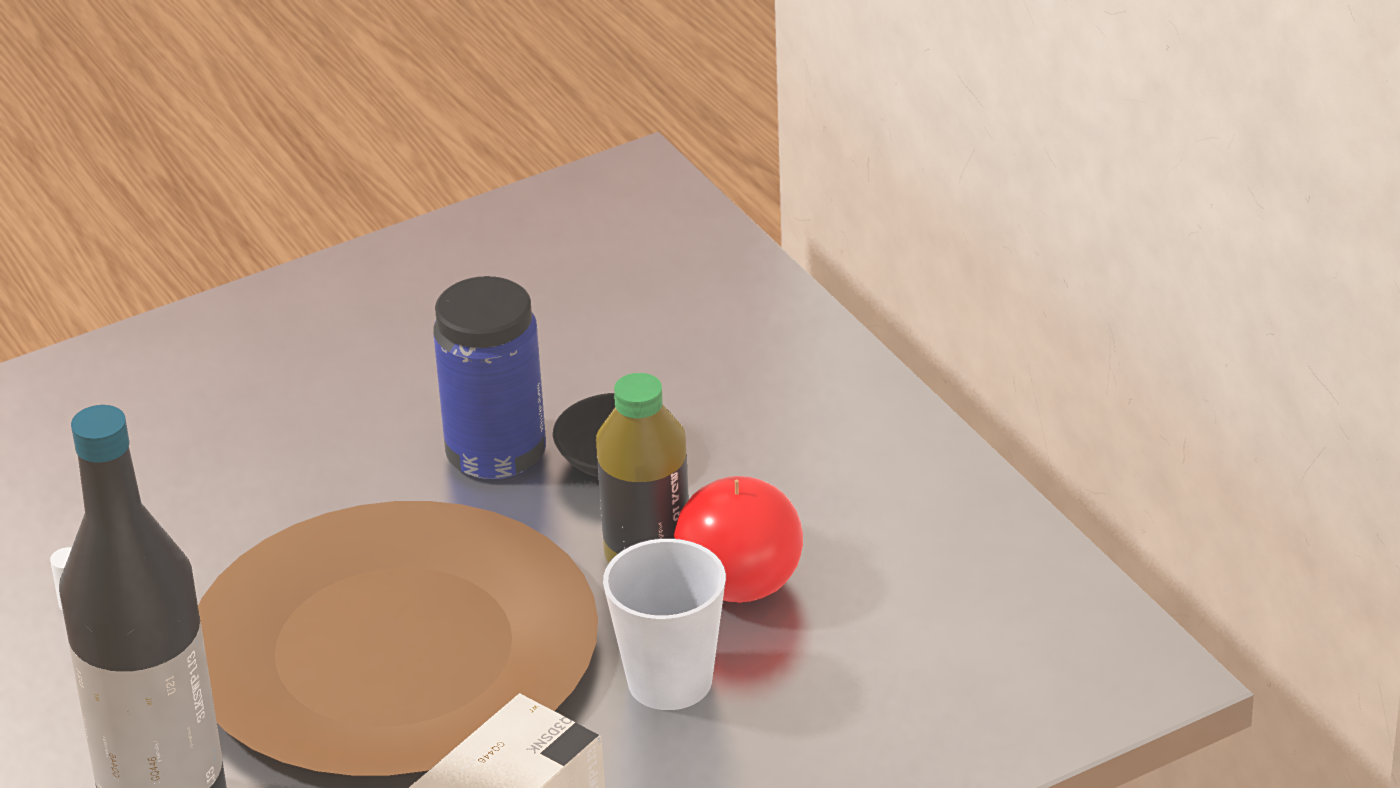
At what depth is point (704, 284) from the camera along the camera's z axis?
102.86 inches

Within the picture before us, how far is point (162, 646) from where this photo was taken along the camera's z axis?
208.2 centimetres

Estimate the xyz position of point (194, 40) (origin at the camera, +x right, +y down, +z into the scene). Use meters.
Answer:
(-0.623, -0.435, 4.527)

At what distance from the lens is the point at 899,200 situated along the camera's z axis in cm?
270.5

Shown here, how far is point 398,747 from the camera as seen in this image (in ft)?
7.314

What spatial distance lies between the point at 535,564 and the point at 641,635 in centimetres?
16.1

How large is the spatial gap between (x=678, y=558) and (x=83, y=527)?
15.39 inches

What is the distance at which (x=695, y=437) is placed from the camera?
2.475 meters

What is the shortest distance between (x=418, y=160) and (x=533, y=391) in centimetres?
191.6

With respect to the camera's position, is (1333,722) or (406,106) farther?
(406,106)

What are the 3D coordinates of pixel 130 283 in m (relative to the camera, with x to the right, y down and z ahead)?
(-0.640, -0.124, 4.128)

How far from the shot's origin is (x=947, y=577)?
2.353 metres

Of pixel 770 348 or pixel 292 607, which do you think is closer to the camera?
pixel 292 607

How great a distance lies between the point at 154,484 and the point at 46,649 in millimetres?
170

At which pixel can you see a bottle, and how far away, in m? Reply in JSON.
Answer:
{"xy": [134, 628], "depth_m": 2.066}

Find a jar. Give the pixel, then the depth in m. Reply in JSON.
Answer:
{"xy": [489, 377], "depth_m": 2.388}

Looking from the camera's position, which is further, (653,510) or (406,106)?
(406,106)

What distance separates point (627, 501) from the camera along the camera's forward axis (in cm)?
232.6

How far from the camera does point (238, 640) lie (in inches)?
91.07
